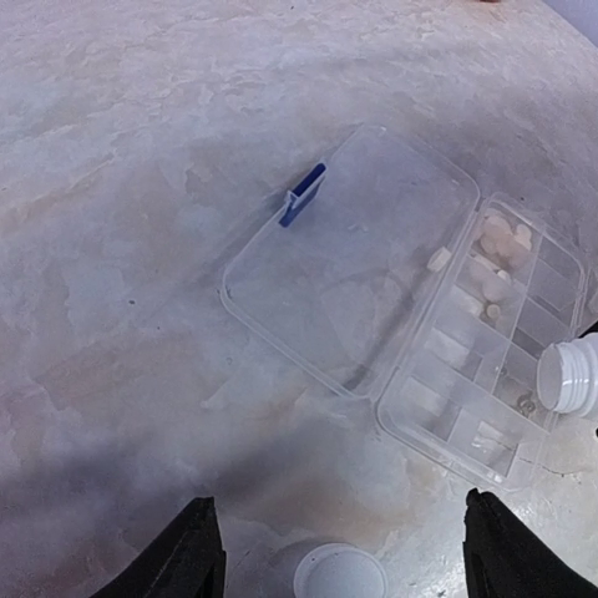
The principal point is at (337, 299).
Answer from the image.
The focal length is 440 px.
Using camera axes x forward, y left, z up, what displacement in millimeters would take the gripper's fingertips to the blue latch?

(86, 16, 94)

From the gripper camera's point of view, where exactly is the white bottle? Please answer with x, y, z in millimeters using the axes x forward, y left, z up.

(131, -86, -26)

